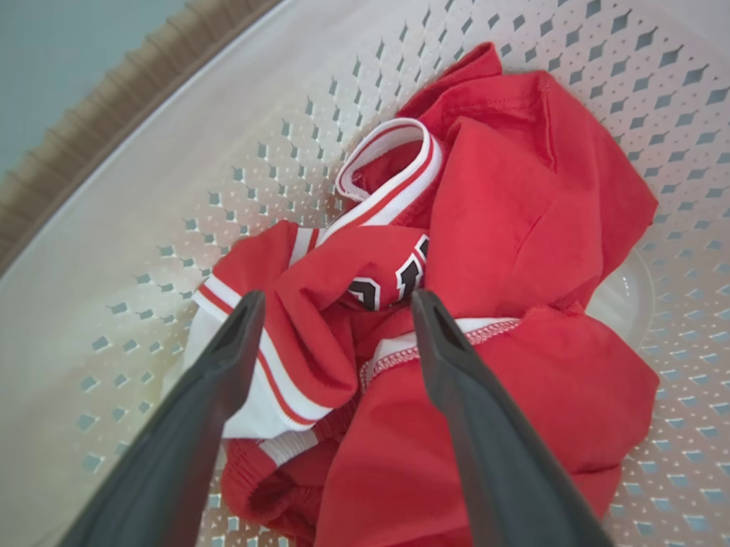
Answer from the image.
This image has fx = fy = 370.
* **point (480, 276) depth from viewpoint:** 15.1 centimetres
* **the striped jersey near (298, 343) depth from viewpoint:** 13.9 centimetres
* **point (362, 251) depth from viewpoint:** 14.7 centimetres
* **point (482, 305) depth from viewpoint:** 15.0 centimetres
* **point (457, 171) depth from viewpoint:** 15.9 centimetres
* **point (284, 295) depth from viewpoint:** 13.9 centimetres
